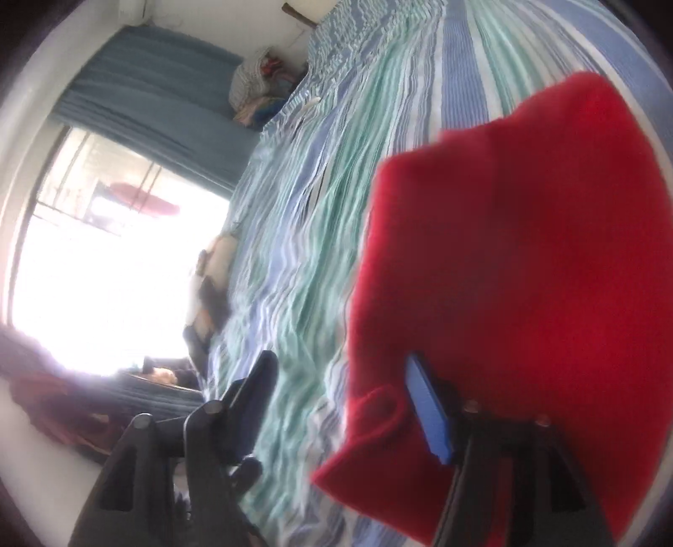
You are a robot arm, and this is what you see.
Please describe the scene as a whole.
The view is tilted and shows a room with a surface covered in blue, green and white striped cloth, on which a red fabric item rests. A bright window with a blue-grey curtain is on the left, and other items lie bundled near the edges of the striped surface. Dark gripper jaws extend into the view from below.
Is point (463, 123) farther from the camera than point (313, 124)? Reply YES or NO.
NO
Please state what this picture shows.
The picture shows a red piece of fabric lying on a striped bedspread, with a two-jawed gripper at the lower edge of the view.
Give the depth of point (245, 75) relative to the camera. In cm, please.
130.1
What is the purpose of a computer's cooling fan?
A cooling fan moves air through the computer to carry heat away from its components.
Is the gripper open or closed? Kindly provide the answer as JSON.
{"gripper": "open"}
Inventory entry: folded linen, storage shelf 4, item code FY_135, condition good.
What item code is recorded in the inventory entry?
The recorded item code is FY_135.
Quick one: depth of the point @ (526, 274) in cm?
10.4
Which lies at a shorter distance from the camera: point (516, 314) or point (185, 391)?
point (516, 314)
